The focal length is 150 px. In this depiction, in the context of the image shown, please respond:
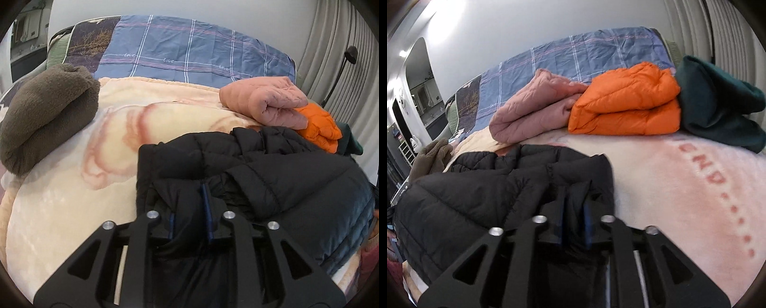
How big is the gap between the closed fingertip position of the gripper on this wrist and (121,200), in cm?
7.8

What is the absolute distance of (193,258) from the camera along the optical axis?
0.298ft

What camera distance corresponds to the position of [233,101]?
16.19 inches

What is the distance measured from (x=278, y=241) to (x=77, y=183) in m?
0.21

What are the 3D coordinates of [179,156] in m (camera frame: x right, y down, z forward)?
(-0.009, 0.003, 0.142)

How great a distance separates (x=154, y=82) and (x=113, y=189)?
0.56 m

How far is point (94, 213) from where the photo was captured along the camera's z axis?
124 mm

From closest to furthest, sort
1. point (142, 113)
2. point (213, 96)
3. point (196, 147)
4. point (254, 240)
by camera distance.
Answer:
point (254, 240)
point (196, 147)
point (142, 113)
point (213, 96)

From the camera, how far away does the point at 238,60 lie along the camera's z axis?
0.85 m

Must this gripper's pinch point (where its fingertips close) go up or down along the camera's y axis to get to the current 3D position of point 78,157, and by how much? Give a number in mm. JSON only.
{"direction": "up", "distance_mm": 27}

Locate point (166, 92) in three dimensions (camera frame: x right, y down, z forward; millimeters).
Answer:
(-90, -238, 538)

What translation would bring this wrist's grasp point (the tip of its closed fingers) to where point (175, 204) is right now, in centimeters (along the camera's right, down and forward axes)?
(-0.9, 0.2, -3.4)

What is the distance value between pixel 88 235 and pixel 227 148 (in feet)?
0.66

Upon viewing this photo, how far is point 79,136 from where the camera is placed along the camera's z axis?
0.677 feet

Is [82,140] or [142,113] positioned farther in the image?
[142,113]

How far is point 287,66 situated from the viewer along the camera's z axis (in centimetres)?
90.4

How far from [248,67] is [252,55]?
0.395 ft

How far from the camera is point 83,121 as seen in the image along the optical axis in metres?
0.21

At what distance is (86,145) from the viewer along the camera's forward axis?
19.3 centimetres

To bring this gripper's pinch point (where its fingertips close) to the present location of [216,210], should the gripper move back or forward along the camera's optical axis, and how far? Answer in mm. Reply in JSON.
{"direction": "back", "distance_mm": 41}

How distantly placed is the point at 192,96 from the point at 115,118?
0.39m

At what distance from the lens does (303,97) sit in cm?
28.9

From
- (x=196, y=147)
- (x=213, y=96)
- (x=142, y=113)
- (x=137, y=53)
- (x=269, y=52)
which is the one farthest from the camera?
(x=269, y=52)

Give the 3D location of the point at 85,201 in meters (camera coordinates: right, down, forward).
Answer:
(-0.120, 0.057, 0.131)

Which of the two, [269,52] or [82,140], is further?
[269,52]

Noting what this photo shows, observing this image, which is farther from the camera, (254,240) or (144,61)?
(144,61)

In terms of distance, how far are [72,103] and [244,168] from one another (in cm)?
27.4
